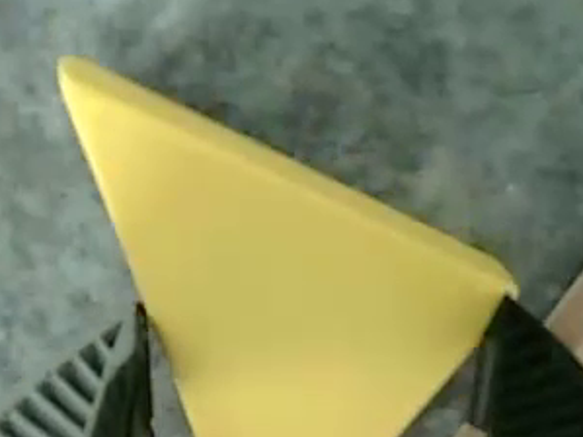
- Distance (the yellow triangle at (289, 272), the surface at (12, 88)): 4.4 centimeters
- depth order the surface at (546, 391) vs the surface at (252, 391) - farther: the surface at (252, 391)
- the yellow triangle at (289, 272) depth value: 11.9 centimeters
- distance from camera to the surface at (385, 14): 11.2 centimeters
